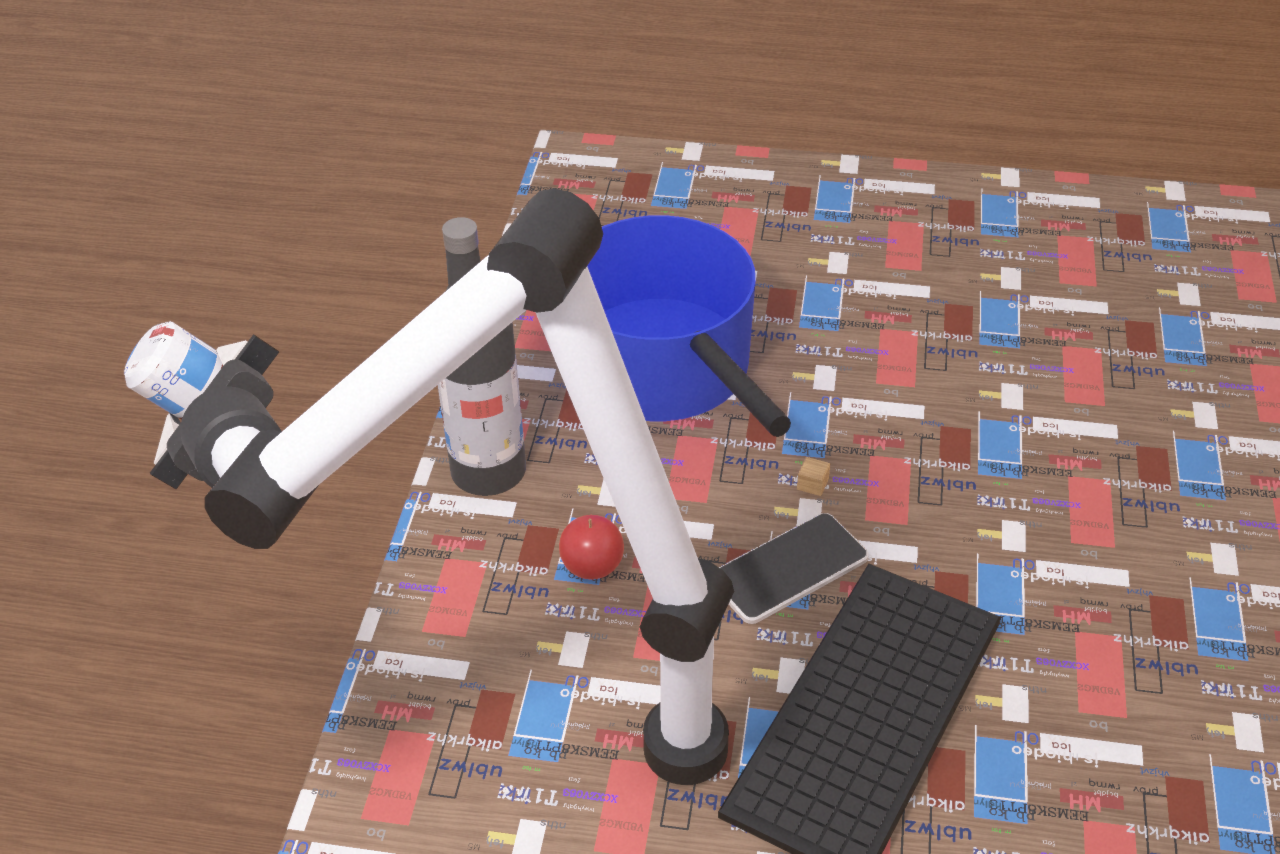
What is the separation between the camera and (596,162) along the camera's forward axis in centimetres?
193.0

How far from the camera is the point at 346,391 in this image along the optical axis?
1.004 meters

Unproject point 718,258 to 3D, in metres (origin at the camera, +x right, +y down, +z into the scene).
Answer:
(0.084, -0.180, 1.667)

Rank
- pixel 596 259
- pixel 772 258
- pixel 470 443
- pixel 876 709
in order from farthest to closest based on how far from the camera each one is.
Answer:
pixel 772 258, pixel 596 259, pixel 470 443, pixel 876 709

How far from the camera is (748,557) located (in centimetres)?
146.3

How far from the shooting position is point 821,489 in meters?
1.519

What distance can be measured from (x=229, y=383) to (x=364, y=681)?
0.355 m

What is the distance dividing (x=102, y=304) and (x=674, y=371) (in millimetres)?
1759

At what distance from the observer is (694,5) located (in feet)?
12.152

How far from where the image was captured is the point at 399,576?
1.463m

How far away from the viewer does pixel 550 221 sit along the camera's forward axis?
96.8cm

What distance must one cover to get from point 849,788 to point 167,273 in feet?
7.002

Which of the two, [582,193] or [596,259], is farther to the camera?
[582,193]

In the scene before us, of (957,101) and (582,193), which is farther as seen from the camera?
(957,101)

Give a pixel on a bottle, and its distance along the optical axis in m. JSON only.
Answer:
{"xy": [481, 393], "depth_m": 1.438}

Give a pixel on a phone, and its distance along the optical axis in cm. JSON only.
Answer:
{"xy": [792, 567], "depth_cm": 145.3}

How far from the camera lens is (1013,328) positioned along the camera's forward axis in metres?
1.699

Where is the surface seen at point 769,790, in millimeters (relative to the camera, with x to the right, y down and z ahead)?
(106, 297, 1275)

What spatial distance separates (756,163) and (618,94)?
62.19 inches
